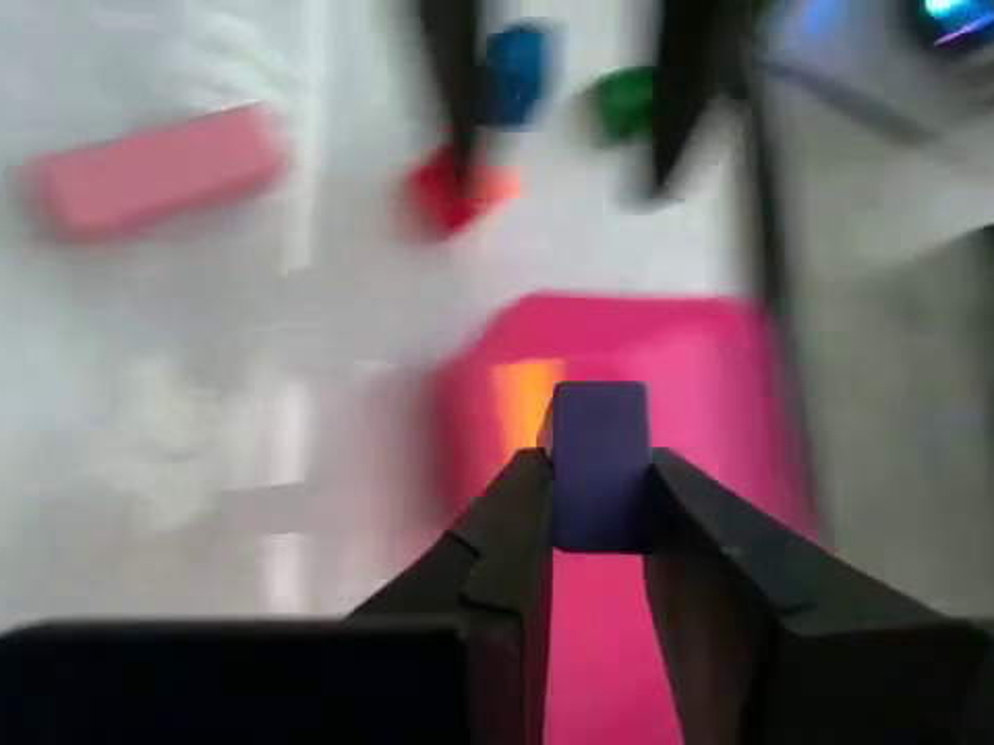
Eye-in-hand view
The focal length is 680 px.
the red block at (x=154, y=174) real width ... 0.028 m
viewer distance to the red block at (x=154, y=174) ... 0.212 m
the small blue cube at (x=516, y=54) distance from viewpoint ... 0.301 m
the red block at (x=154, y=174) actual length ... 0.078 m
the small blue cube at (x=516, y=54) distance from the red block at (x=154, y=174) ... 0.165 m
